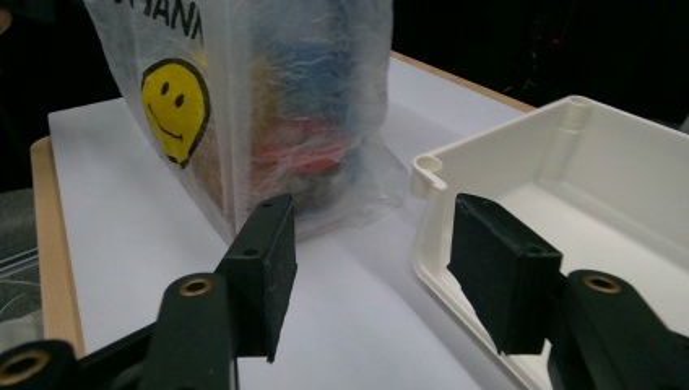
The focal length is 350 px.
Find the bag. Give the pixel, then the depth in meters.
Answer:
(268, 106), 0.207 meters

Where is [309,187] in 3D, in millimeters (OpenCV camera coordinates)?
(-25, -6, 262)

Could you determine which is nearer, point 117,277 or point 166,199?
point 117,277

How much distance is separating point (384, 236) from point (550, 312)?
222 millimetres

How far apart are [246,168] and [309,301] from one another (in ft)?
0.33

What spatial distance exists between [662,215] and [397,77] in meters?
0.38

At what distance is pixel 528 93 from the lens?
71.92 inches

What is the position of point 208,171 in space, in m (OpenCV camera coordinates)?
(-0.096, -0.018, 0.252)

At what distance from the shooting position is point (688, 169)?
26.0cm

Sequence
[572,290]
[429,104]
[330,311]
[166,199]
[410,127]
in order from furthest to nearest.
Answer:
[429,104]
[410,127]
[166,199]
[330,311]
[572,290]

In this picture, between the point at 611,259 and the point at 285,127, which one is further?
the point at 611,259

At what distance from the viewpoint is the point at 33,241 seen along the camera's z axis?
1.19 metres

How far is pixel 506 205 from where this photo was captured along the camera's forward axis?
1.044ft

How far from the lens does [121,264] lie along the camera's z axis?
0.27 meters

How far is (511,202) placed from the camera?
32.2 cm

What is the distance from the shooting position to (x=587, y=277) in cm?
6.7

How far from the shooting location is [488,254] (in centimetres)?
8.1

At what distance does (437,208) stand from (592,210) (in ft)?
0.61
